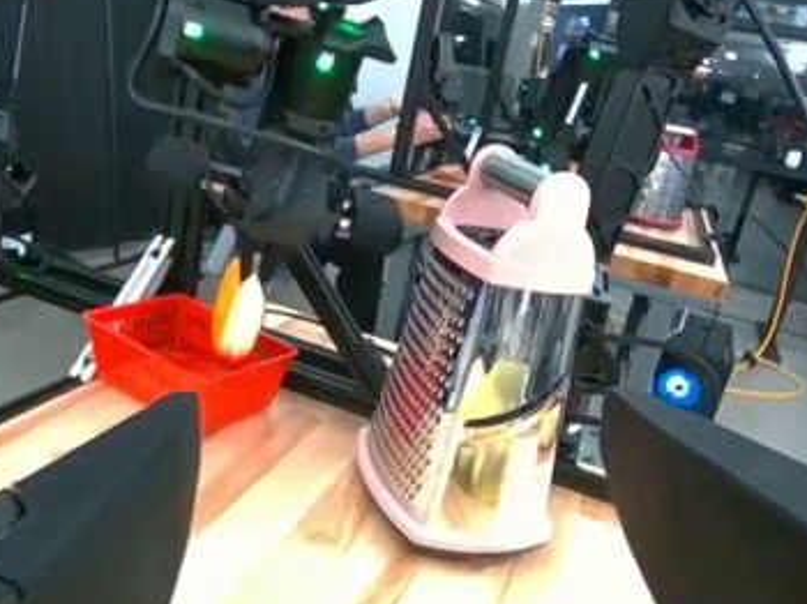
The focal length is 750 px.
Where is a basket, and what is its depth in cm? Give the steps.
Location: (171, 328)
Endpoints: (87, 312), (270, 401)
Span in pixels = sqrt((270 - 87)^2 + (401 - 312)^2) = 203 px
True span: about 17.1 cm
Depth = focal length * true span / span in pixels = 750 * 17.1 / 203 = 63.2 cm
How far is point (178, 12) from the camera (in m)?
0.457
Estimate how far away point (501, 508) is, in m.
0.494
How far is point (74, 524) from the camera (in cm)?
6.7
